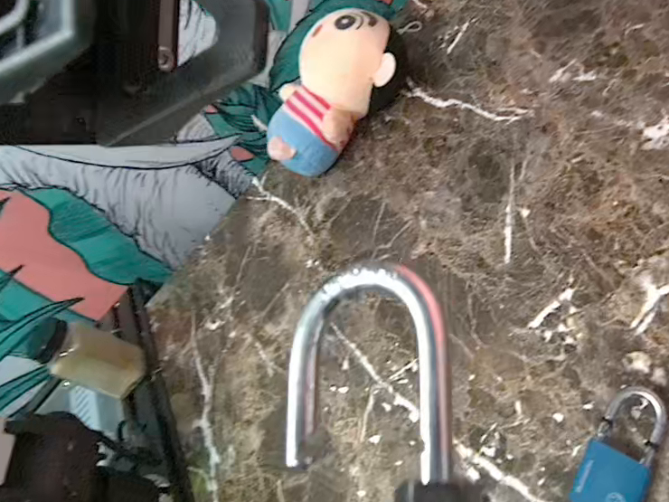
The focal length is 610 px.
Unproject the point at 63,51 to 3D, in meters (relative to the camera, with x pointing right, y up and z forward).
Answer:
(-0.046, 0.033, 0.113)

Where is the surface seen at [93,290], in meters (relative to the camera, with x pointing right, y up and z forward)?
(-0.288, -0.042, 0.814)

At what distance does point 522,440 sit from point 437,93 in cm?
33.5

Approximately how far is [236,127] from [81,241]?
218mm

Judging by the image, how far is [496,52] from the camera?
22.08 inches

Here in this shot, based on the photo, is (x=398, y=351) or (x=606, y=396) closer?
(x=606, y=396)

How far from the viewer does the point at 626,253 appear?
0.384m

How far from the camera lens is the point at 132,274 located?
824mm

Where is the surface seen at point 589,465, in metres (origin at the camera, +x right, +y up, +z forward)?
(0.145, -0.113, 0.334)

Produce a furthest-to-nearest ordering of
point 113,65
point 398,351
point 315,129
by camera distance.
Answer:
point 315,129 → point 398,351 → point 113,65

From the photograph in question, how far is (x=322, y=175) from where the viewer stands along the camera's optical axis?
2.170 feet

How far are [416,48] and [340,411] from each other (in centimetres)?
37.2

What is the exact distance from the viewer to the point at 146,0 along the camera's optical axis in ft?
0.590

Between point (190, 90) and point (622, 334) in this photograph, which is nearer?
point (190, 90)

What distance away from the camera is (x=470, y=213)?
49.5cm

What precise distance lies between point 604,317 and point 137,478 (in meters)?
0.413

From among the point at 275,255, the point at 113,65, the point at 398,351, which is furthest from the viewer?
the point at 275,255

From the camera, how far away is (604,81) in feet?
1.501

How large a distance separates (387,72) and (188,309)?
1.092ft

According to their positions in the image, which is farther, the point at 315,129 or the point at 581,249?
the point at 315,129

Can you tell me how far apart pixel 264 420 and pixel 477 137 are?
0.971 feet

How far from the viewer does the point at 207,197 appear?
81.0 centimetres

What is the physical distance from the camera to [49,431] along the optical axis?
20.11 inches
